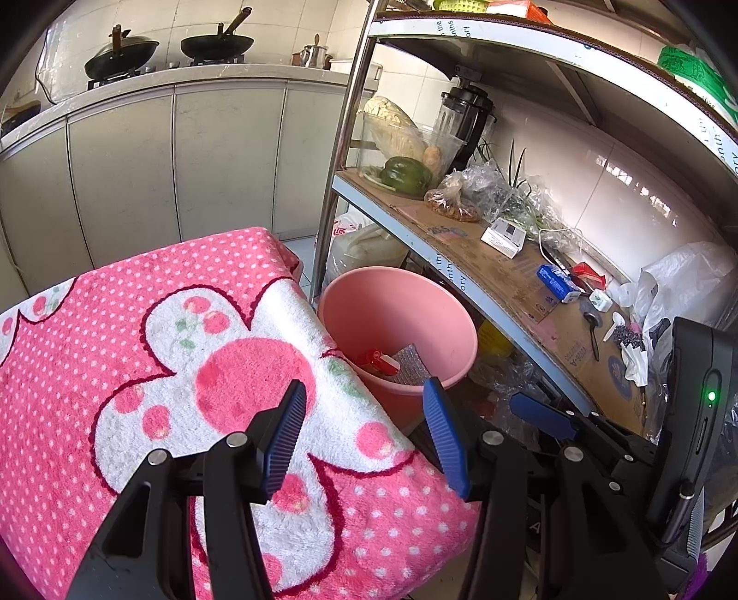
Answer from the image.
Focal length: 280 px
Prompt: How far back from the lens is pixel (332, 199)? Answer in inches. Digits only.
Response: 26.0

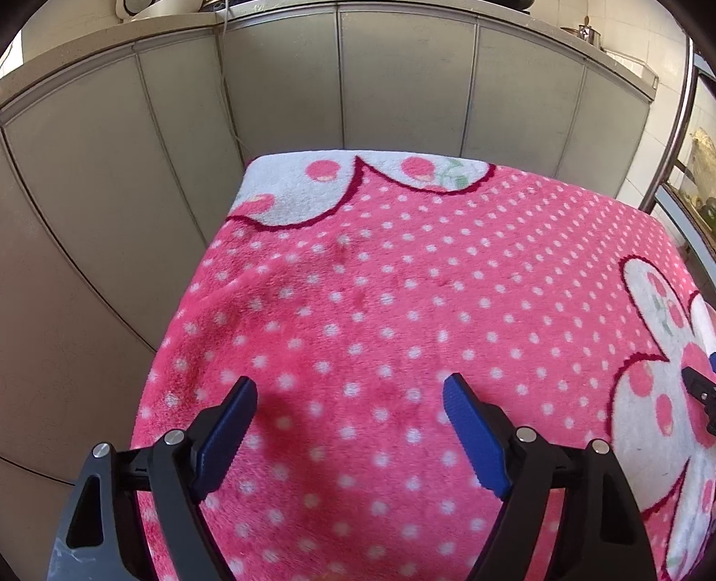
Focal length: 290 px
Prompt: How far back from the lens is pixel (466, 371)? Answer in inches. Digits only.
Response: 5.0

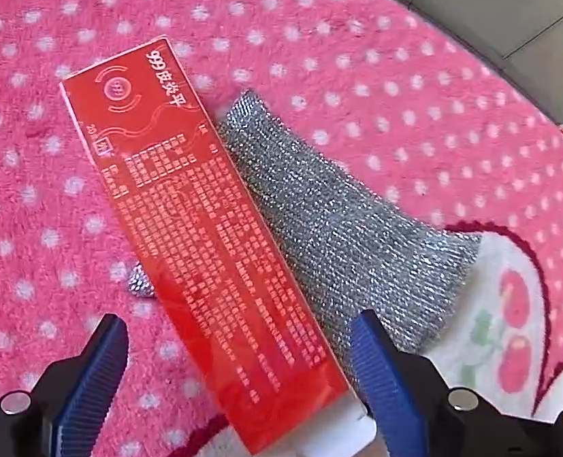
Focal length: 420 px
Prompt: How far back from the lens is pixel (561, 58)? Answer in inches. Digits only.
Response: 32.3

